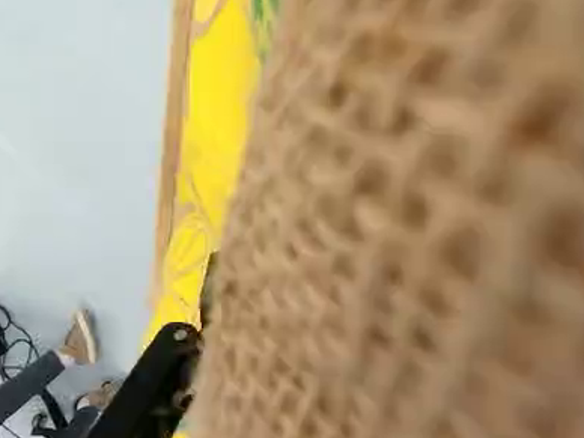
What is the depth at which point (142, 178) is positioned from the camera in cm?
113.1

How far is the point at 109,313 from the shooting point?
1325mm

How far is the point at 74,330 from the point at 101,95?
86.9 centimetres

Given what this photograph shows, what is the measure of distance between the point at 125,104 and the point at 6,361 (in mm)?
1343

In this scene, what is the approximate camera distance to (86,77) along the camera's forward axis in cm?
104.6

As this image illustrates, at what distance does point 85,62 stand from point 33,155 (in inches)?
14.84

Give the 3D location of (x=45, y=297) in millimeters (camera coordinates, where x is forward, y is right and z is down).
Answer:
(1364, -965, 307)

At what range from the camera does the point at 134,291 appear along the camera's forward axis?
126.2cm

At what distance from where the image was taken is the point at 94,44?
100.5 cm

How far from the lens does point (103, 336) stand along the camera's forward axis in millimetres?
1374

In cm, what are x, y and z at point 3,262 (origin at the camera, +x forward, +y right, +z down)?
(134.0, -113.6, 17.4)

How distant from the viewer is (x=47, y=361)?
129.2 cm

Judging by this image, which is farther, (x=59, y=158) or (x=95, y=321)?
(x=95, y=321)

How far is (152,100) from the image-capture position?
3.418 feet

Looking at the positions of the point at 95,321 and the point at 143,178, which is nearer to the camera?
the point at 143,178

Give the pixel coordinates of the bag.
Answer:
(443, 166)

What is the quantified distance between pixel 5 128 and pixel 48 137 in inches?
6.81
